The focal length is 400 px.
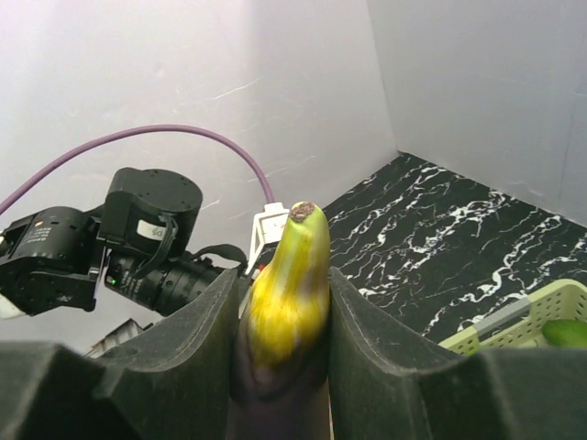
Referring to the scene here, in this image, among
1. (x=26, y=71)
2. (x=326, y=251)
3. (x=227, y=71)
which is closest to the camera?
(x=326, y=251)

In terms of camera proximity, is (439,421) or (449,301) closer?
(439,421)

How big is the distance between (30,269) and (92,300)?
0.166ft

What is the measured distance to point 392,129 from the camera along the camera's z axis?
3.159 feet

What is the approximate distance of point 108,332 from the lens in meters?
0.83

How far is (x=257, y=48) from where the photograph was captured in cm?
72.1

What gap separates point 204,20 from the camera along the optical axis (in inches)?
25.91

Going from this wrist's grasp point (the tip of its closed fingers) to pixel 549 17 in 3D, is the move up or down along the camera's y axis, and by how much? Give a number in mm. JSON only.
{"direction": "up", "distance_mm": 287}

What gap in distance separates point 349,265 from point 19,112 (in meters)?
0.60

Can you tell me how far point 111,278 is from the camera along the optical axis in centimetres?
33.2

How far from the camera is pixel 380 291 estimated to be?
0.69 meters

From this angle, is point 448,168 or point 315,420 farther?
point 448,168

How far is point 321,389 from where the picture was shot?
4.54 inches

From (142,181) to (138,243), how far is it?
0.162ft

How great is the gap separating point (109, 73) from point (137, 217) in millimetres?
432

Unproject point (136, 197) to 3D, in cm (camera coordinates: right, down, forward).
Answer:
(-11.8, -1.7, 29.5)

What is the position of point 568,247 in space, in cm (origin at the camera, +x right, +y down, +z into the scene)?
(43.9, 4.5, 63.7)

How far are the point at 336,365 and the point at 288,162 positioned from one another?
0.77m

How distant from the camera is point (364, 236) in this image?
0.81 metres

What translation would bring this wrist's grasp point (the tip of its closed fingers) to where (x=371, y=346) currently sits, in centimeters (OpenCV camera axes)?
(2.0, 0.3, -7.3)

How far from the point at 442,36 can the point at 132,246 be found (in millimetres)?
634

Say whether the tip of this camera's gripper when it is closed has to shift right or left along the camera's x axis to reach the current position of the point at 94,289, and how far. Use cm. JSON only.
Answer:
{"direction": "left", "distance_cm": 15.6}

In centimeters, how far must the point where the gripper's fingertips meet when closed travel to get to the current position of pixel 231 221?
72.1

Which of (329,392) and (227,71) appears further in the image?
(227,71)

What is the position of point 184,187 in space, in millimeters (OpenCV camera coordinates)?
(-90, -27, 327)

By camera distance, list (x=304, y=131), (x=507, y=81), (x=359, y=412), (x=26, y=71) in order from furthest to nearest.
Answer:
(x=304, y=131) → (x=507, y=81) → (x=26, y=71) → (x=359, y=412)

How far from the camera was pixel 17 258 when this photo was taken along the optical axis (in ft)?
0.95
